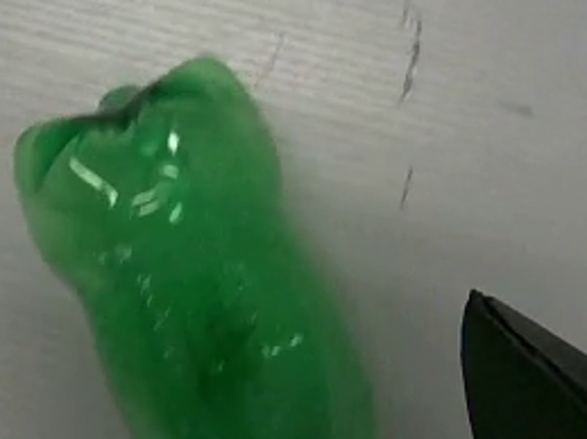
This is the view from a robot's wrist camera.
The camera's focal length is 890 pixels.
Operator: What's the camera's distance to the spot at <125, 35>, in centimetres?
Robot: 24.4 cm
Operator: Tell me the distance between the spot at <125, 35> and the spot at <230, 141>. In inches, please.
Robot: 2.3 in
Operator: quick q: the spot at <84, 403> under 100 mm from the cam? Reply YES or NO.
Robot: NO
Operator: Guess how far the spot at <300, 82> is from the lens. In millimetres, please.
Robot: 247 mm
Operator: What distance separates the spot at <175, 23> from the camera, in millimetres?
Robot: 244 mm
